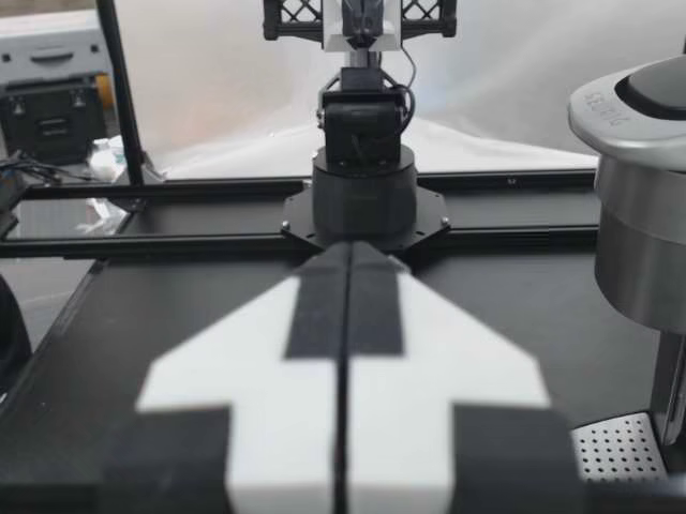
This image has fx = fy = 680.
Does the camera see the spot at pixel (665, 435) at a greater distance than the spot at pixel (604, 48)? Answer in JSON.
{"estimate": false}
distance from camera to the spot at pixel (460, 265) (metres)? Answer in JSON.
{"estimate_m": 0.770}
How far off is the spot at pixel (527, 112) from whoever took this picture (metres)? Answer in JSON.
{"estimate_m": 1.030}
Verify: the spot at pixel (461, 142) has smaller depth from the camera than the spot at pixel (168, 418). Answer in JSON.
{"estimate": false}
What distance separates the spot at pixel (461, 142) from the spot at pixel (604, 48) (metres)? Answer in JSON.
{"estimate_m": 0.243}
